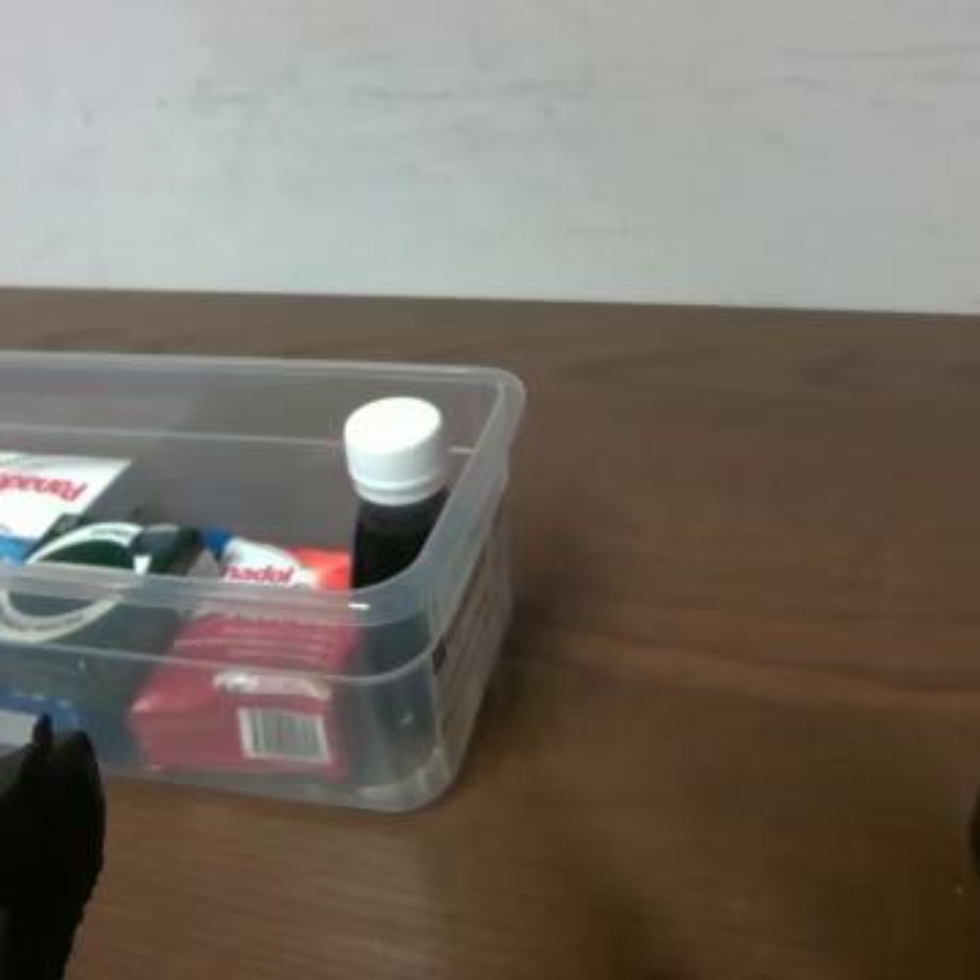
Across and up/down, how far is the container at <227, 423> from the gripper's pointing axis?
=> 12.5 centimetres to the left, 5.2 centimetres down
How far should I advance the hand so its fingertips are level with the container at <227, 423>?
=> approx. 25.8 centimetres
